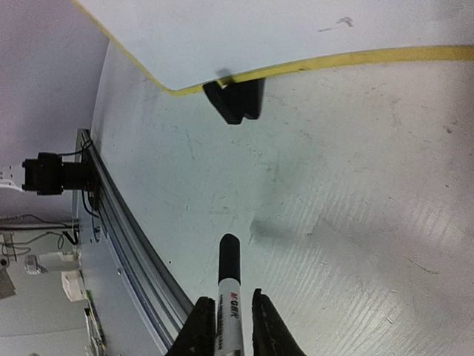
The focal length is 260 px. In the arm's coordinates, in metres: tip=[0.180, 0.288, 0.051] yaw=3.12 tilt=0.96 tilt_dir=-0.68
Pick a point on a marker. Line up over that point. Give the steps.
Marker: at (229, 267)
Going straight down, the gripper lands at: (237, 306)
Offset right in the picture ≈ -0.024 m
Offset up in the picture ≈ 0.008 m
Picture right, in the arm's axes = (cos(yaw), sin(yaw)) = (cos(3.12), sin(3.12)) = (-1.000, 0.022)
Picture up, in the arm's axes = (-sin(yaw), cos(yaw)) = (-0.022, -1.000)
Move = offset right · picture right + offset up · picture up = -0.024 · (-1.000, 0.022) + 0.008 · (-0.022, -1.000) = (0.024, -0.009) m
New position = tip + move = (0.180, 0.288) + (0.024, -0.009) = (0.204, 0.279) m
Distance to move = √(0.024² + (-0.009)²) = 0.026 m
Already lined up (within 0.02 m)? 0.026 ≥ 0.02, so no
